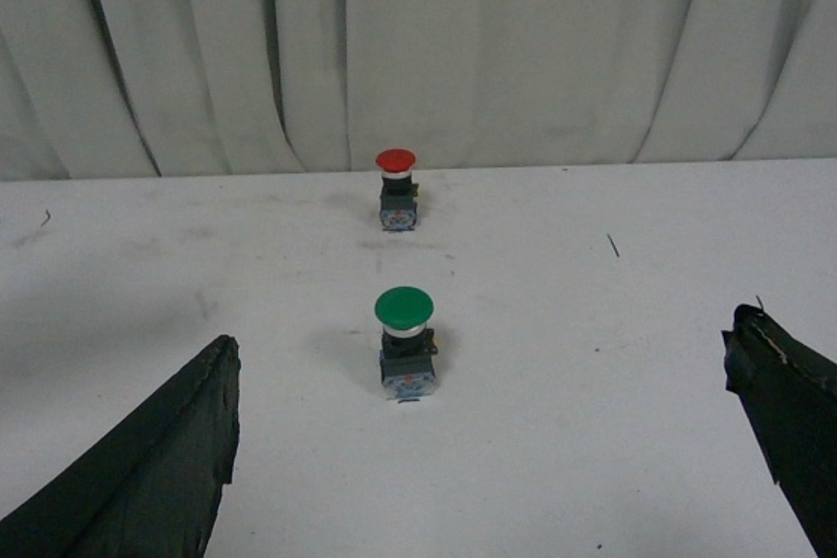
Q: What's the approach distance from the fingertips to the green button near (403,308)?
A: approximately 23.0 cm
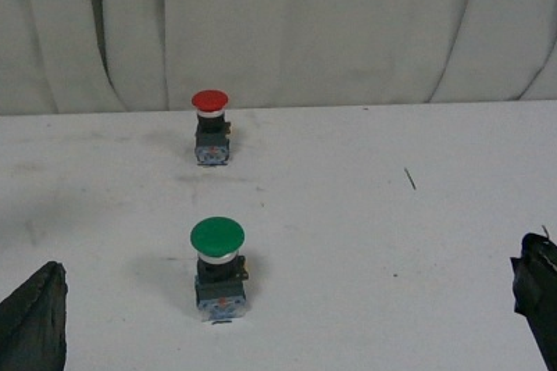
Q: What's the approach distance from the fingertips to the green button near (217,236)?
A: approximately 23.0 cm
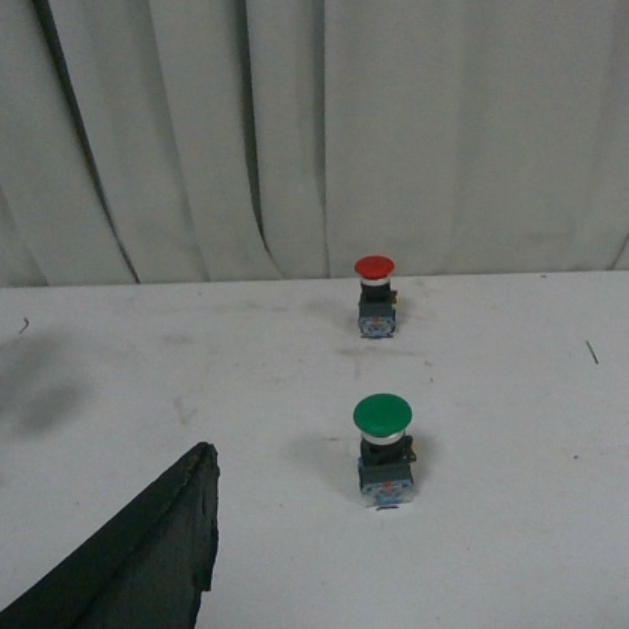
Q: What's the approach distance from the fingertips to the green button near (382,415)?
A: approximately 22.9 cm
